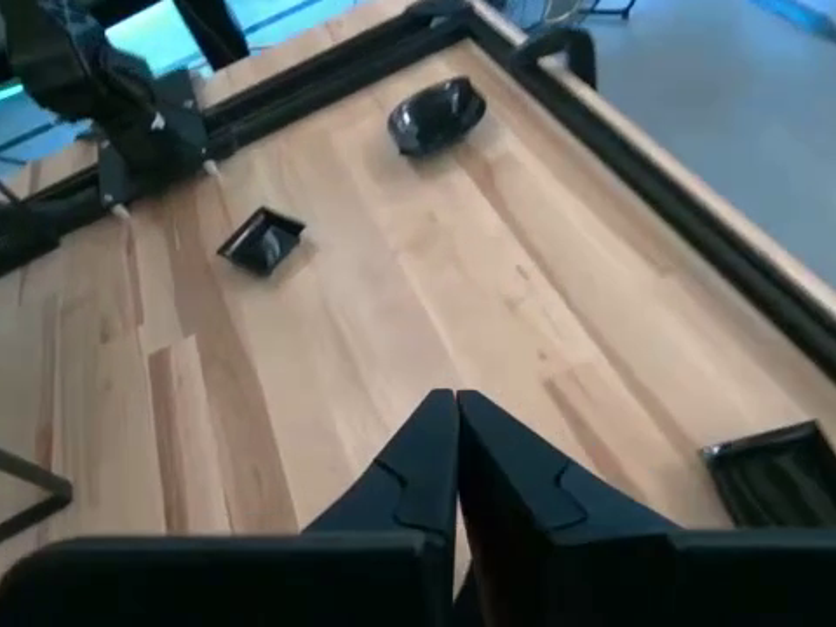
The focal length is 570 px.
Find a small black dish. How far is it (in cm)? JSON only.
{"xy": [438, 115], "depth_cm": 51.2}
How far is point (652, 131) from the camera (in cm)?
167.1
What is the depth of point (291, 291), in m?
0.470
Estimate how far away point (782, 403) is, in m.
0.318
